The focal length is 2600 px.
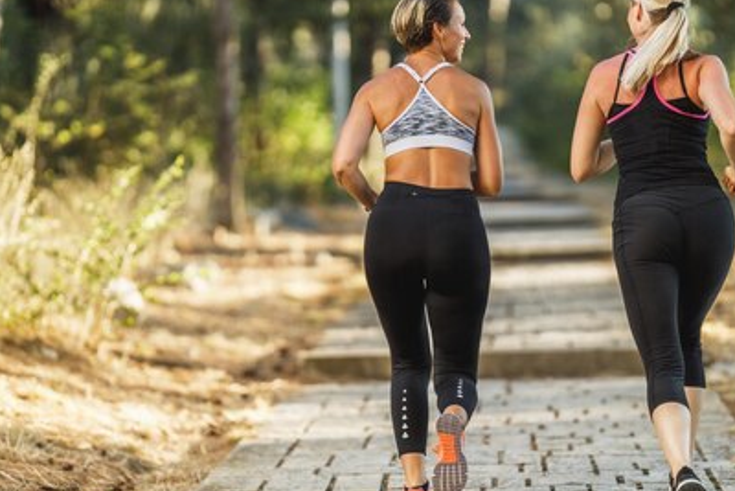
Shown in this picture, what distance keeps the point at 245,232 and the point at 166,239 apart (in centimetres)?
722

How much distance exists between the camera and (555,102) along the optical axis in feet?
207

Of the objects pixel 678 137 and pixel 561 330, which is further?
pixel 561 330

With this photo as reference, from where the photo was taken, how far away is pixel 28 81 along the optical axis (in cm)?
2547

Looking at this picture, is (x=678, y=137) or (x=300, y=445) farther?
(x=300, y=445)

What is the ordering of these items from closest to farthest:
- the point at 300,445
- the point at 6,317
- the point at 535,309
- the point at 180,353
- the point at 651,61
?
the point at 651,61 → the point at 300,445 → the point at 6,317 → the point at 180,353 → the point at 535,309

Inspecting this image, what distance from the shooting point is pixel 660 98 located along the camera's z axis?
29.5 ft

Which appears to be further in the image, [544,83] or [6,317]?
[544,83]

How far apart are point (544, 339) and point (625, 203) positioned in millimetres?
8794

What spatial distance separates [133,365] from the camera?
648 inches

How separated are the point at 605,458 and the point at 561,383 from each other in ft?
15.4

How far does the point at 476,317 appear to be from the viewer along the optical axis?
9567 millimetres

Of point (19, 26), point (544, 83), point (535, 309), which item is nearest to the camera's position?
point (535, 309)

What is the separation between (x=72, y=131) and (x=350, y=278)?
4.47 meters

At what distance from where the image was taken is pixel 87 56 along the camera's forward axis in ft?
91.5

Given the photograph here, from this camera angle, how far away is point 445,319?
31.1 feet

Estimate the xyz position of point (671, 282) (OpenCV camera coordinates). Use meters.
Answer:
(1.06, 0.13, 9.05)

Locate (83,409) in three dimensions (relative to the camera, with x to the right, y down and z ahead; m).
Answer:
(-1.50, 0.86, 13.71)

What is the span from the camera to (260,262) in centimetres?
2791

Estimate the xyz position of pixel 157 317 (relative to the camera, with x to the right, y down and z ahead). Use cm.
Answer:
(-158, 54, 1955)

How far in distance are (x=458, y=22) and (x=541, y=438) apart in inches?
140

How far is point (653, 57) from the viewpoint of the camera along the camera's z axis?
8.82 meters

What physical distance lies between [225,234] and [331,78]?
19390 millimetres
